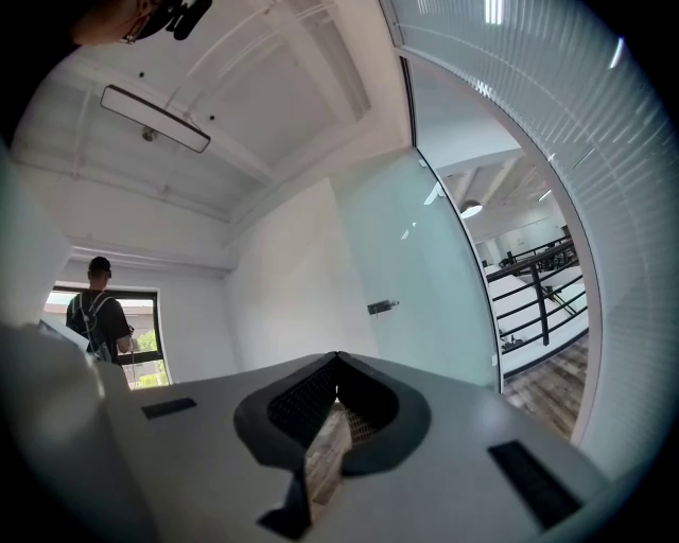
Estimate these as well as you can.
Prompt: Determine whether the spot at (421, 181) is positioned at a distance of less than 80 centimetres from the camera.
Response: No

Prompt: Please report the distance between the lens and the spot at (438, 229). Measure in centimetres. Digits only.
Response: 109.5

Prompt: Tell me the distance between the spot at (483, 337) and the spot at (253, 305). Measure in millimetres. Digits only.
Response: 2456

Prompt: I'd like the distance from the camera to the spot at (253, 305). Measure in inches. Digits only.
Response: 77.4

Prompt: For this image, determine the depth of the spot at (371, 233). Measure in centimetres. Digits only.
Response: 129.4

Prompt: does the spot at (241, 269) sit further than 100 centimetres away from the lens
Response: Yes

